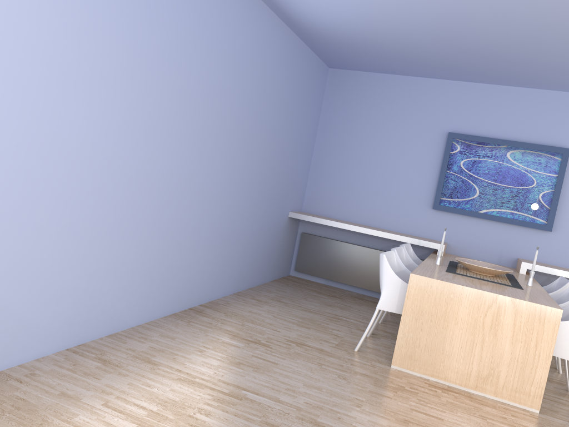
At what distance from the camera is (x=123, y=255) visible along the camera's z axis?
322 cm

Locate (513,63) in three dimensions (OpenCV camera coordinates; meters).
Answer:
(2.17, -1.42, 4.68)

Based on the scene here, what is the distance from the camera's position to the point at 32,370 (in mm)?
2582

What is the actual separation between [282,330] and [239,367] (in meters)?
0.95

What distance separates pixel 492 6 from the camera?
3.51m

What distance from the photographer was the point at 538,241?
5.39 metres

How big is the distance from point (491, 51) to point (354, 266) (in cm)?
283

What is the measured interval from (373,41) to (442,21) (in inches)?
37.6

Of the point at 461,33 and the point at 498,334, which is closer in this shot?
the point at 498,334

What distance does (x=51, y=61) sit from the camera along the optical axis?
7.94ft

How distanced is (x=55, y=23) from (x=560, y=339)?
3.64 m

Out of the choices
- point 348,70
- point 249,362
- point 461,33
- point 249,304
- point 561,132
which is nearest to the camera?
point 249,362

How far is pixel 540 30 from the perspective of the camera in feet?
12.4

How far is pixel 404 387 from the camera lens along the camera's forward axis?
3.32 meters

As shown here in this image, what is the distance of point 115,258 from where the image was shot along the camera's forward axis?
3157mm

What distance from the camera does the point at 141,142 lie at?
3169 mm

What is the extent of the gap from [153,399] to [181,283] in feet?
4.97

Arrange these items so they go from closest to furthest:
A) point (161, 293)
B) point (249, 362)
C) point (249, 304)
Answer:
1. point (249, 362)
2. point (161, 293)
3. point (249, 304)

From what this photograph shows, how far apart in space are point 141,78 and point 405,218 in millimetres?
3795

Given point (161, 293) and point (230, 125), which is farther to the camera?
point (230, 125)

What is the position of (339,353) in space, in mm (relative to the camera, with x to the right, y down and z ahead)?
(415, 1064, 3735)

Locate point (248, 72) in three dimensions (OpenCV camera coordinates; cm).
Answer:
(-31, -123, 430)

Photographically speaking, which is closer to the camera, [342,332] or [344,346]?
[344,346]
